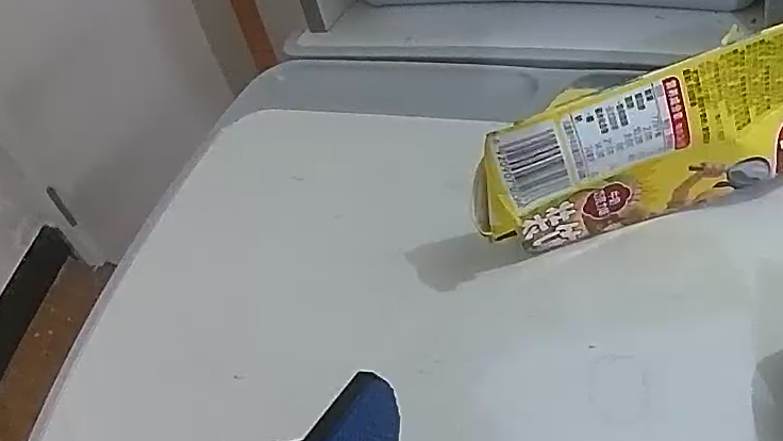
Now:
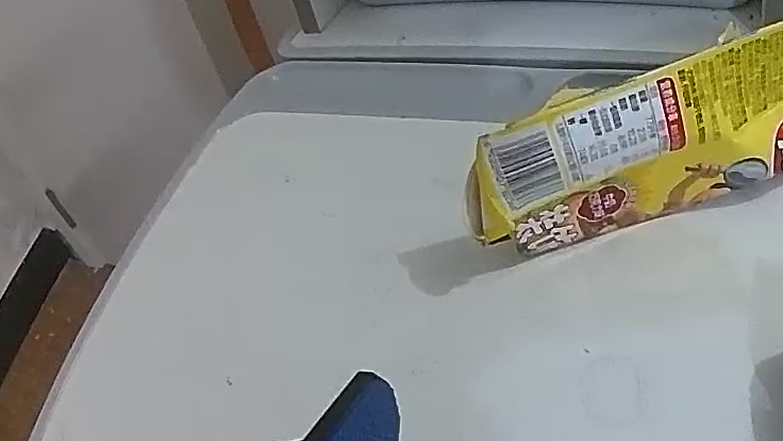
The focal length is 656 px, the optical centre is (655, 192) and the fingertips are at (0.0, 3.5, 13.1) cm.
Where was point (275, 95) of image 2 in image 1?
[280, 93]
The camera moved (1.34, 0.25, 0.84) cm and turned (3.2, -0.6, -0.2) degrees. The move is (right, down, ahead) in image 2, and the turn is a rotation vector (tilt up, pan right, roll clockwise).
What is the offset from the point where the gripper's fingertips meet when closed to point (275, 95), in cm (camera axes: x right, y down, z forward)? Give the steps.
Match in image 1: (280, 93)
Lens distortion: too large to triangulate
Estimated depth ≈ 29.2 cm
Right of the camera ≈ -19.4 cm
Down from the camera ≈ -4.9 cm
Offset = (right, down, depth) - fingertips = (-19.4, -4.9, 29.2) - (0.0, 3.5, 13.1) = (-19.4, -8.4, 16.1) cm
Is that point where the fingertips would close? no
